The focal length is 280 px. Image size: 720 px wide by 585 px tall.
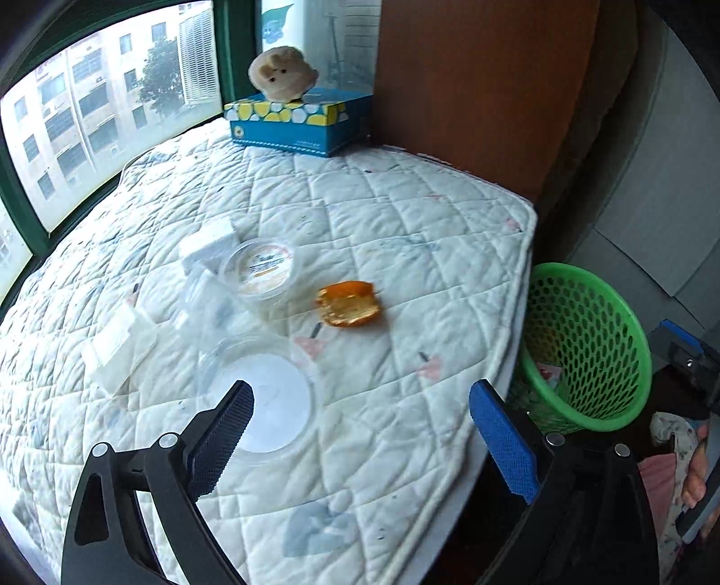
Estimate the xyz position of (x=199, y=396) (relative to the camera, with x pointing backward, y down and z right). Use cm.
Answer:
(-17.6, 6.8, -12.0)

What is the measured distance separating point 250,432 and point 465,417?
15.0 cm

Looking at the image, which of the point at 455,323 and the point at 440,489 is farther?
the point at 455,323

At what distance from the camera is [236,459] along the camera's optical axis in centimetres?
15.3

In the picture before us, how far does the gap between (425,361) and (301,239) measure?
0.552ft

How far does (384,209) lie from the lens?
302 mm

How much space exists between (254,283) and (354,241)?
108mm

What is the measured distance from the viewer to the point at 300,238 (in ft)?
0.89

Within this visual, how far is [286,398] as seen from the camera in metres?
0.18

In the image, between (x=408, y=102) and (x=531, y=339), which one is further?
(x=531, y=339)

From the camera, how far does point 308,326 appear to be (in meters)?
0.21

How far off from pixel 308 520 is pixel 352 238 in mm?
246

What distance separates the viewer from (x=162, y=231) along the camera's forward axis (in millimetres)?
283

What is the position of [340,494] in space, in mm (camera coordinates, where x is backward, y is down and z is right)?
(-145, 118, -12)

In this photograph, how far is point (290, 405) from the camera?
0.586ft

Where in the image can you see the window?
[90,113]

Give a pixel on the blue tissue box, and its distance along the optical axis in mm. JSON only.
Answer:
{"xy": [297, 122], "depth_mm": 332}

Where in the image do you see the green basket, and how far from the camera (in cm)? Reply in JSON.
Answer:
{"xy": [585, 342], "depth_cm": 38.3}

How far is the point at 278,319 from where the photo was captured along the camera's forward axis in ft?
0.71

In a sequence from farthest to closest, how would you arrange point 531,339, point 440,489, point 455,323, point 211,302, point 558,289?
point 531,339 → point 558,289 → point 455,323 → point 211,302 → point 440,489

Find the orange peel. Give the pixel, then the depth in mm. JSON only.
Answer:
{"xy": [349, 304], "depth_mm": 206}
